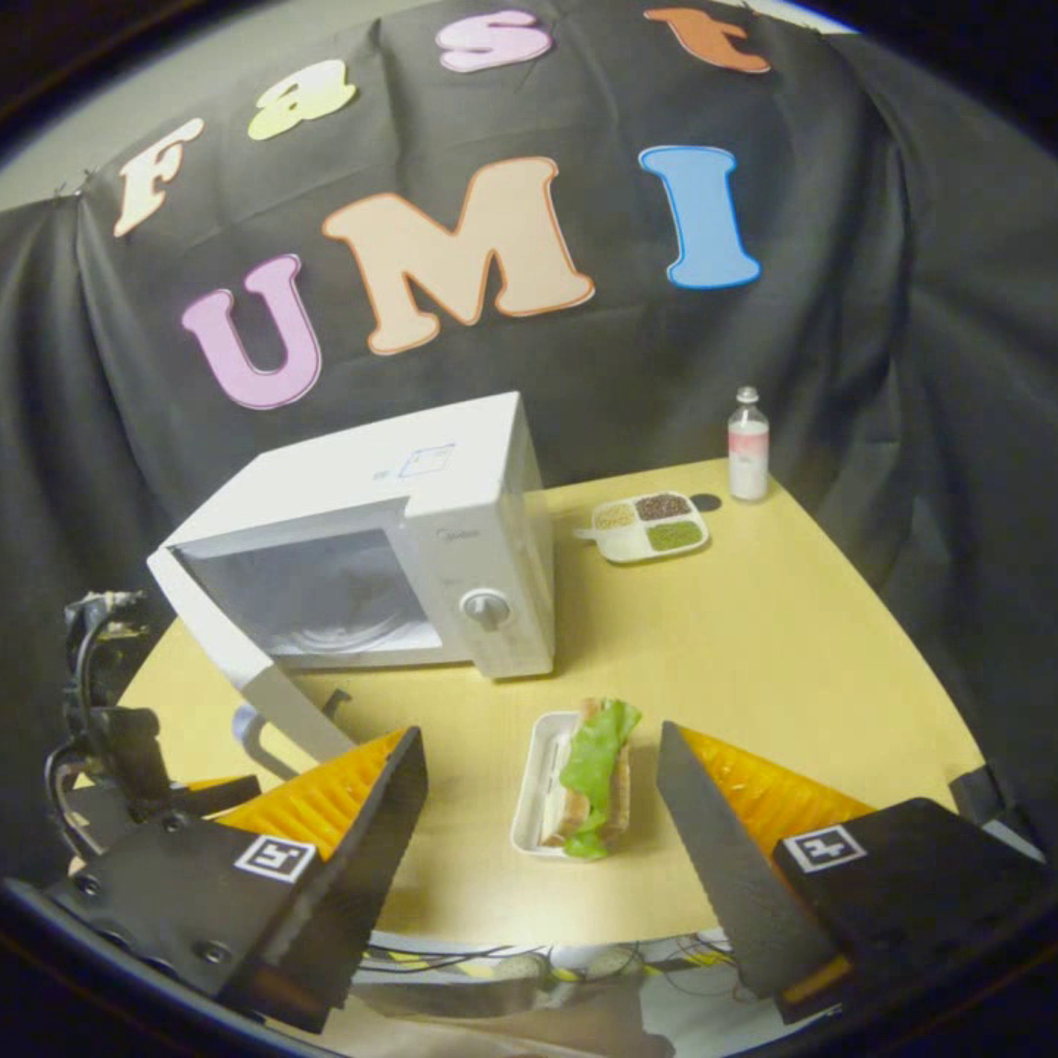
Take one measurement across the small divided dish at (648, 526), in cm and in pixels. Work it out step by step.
Actual size ≈ 17.7 cm
Opposite edges: (585, 540), (703, 517)
Apparent size = √((703 − 585)² + (540 − 517)²) = 120 px
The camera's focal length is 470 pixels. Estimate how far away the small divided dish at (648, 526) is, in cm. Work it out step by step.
Distance from the camera = focal length × actual size / apparent size = 470 × 17.7 / 120 = 69.3 cm
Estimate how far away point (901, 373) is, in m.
0.646
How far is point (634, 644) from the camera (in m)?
0.499
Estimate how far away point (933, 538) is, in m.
0.708
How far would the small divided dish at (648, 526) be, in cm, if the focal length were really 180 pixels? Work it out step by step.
Distance from the camera = focal length × actual size / apparent size = 180 × 17.7 / 120 = 26.6 cm
